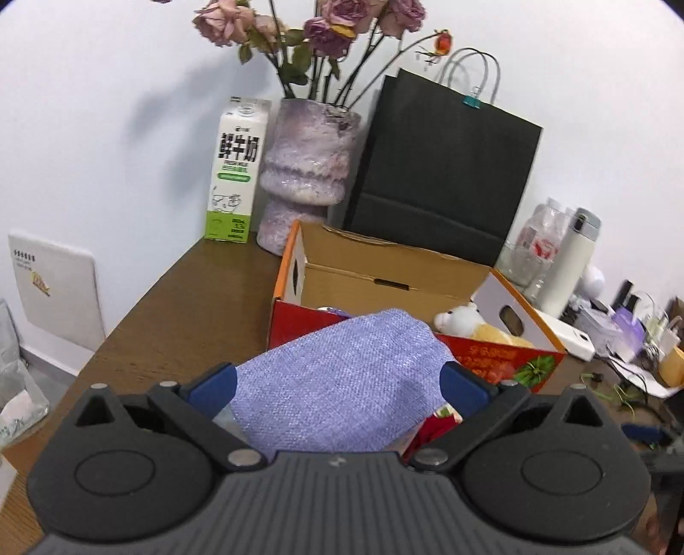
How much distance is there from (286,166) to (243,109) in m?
0.121

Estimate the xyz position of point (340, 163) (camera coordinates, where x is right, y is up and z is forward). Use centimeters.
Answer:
(0.1, 17.8, 44.0)

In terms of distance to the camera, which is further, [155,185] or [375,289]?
[155,185]

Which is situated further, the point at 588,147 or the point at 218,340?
the point at 588,147

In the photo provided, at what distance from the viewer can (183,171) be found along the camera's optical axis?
1.773 ft

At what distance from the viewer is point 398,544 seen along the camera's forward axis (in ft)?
0.119

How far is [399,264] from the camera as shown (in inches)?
19.23

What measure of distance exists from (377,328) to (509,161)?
0.385m

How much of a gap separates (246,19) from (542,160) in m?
0.586

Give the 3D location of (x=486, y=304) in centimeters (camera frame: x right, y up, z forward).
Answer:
(23.8, -3.0, 48.1)

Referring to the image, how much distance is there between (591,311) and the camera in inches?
19.49

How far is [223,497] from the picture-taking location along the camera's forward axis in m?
0.045

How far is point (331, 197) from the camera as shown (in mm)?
457

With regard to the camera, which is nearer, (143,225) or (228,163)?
(228,163)

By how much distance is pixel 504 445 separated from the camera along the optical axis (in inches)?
2.31

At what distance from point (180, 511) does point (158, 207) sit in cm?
66.7

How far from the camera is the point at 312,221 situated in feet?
1.486

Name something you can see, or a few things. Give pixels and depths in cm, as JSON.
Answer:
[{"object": "milk carton", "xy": [235, 170], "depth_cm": 44.6}, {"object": "black paper bag", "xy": [444, 179], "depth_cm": 44.8}, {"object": "open cardboard box", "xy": [384, 273], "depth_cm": 49.5}]
